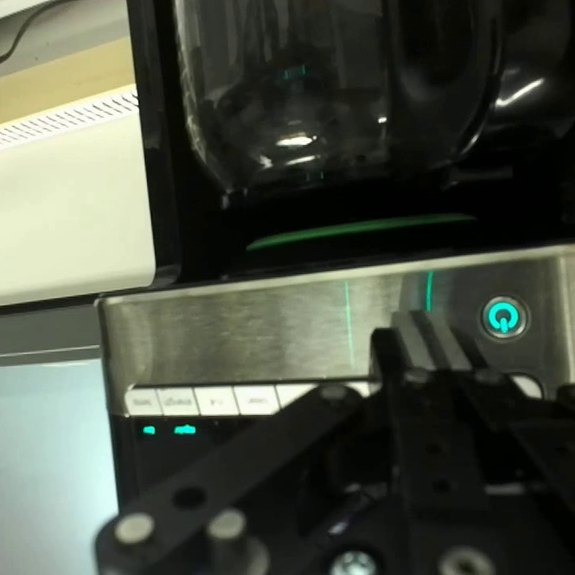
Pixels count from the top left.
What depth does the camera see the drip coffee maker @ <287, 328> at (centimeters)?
roughly 19.3 centimeters
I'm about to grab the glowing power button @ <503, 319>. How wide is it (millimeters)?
roughly 12 millimeters
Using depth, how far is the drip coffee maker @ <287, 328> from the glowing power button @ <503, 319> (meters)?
roughly 0.068 meters
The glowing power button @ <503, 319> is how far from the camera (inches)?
roughly 6.5 inches
